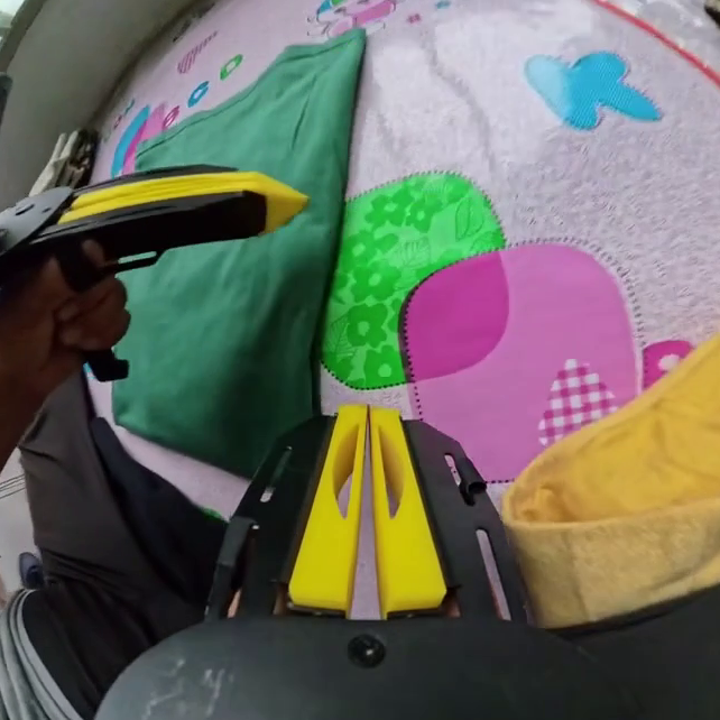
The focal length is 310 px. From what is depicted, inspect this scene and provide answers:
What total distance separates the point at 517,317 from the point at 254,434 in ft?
0.67

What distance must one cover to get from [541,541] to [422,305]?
0.14 meters

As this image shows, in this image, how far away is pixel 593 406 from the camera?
0.15 metres

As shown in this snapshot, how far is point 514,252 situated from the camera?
0.17 meters

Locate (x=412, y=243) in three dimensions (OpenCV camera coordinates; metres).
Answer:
(0.033, -0.075, 0.195)

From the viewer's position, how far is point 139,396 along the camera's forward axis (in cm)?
31.5

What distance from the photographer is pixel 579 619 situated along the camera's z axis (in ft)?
0.30

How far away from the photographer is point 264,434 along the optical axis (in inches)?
9.19

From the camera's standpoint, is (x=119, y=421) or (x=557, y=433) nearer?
(x=557, y=433)

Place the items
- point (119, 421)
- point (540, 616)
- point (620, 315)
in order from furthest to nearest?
point (119, 421), point (620, 315), point (540, 616)

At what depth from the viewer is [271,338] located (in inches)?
8.88

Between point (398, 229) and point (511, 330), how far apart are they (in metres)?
0.10

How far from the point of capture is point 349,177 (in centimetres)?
21.5

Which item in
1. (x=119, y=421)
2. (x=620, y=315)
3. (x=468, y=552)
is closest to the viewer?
(x=468, y=552)

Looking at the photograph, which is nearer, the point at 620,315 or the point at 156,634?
the point at 620,315

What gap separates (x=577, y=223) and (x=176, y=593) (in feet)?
1.61

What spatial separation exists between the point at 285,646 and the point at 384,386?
6.72 inches

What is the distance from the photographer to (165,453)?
320 millimetres

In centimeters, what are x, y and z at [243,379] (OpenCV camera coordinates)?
(-9.0, 1.4, 23.5)

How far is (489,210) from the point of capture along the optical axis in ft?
0.57

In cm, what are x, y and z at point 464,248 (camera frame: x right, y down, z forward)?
(6.3, -6.9, 18.0)

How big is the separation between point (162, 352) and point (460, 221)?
289mm

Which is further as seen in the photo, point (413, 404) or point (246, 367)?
point (246, 367)
